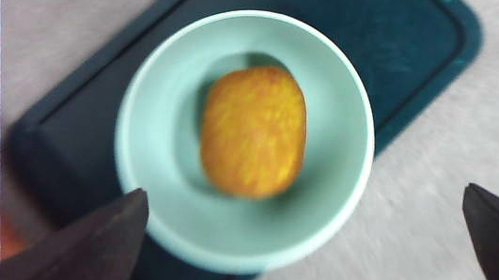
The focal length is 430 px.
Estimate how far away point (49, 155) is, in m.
0.255
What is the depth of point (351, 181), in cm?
20.8
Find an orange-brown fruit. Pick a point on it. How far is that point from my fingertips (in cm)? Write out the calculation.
Where the fingertips would meet: at (311, 197), depth ≈ 12.3 cm
Orange-brown fruit: at (255, 132), depth ≈ 21.6 cm
Forward = object depth - fingertip depth = 21.6 - 12.3 = 9.3 cm
Right of the fingertips ≈ -2.8 cm
Down from the fingertips ≈ -1.1 cm
Distance = √(forward² + right² + down²) = √(9.3² + (-2.8)² + (-1.1)²) = 9.8 cm
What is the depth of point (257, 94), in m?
0.221
